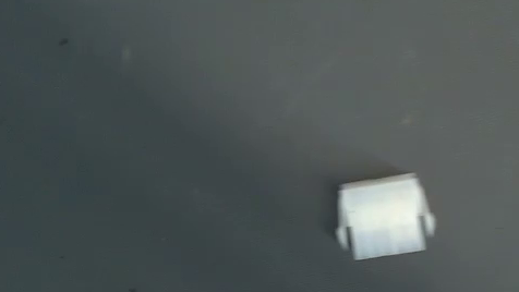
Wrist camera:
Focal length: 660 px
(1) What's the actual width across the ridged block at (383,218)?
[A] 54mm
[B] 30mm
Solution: B
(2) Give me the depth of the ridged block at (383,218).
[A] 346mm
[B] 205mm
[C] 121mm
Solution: B
